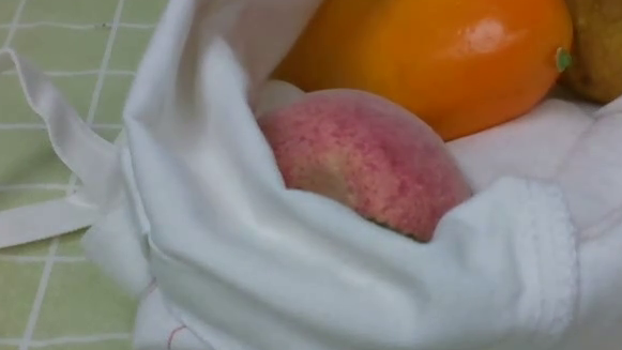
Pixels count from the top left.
Q: For this image, determine the depth of the point at [372, 185]. I need it in centimeters. Leave out the unit.
A: 22.9
Q: Work out which of the point at [309, 286] and the point at [560, 142] is closer to the camera.
A: point at [309, 286]
Q: Where along the depth axis is the point at [367, 290], counting from the camera (centimeters)? Leave out the unit.
A: 18.5
